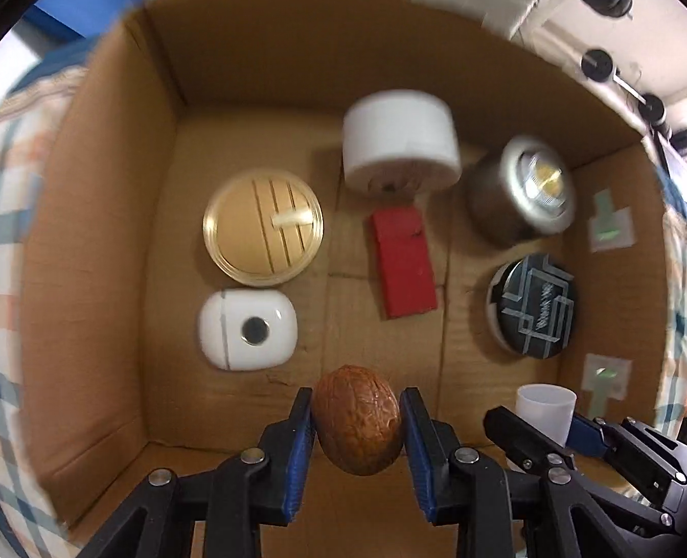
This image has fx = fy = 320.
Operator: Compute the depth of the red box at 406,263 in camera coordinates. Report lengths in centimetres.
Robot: 19.3 centimetres.
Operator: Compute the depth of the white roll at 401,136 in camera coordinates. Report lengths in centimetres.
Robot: 14.0 centimetres.
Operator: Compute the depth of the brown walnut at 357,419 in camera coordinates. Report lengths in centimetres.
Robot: 8.8 centimetres.
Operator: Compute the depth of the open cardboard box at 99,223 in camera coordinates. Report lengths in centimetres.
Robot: 11.6 centimetres.
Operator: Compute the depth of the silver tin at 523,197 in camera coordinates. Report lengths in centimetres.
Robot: 15.6 centimetres.
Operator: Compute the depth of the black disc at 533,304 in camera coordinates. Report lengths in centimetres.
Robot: 18.1 centimetres.
